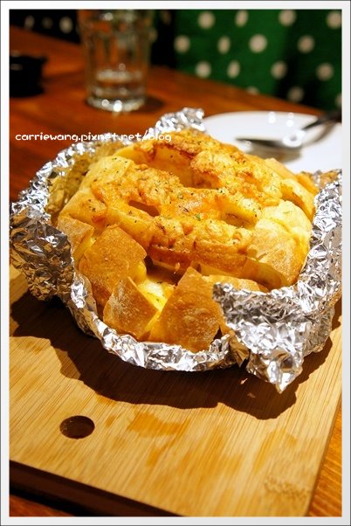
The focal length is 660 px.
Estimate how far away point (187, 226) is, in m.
0.34
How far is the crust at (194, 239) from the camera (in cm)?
38.5
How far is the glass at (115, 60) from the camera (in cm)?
68.6
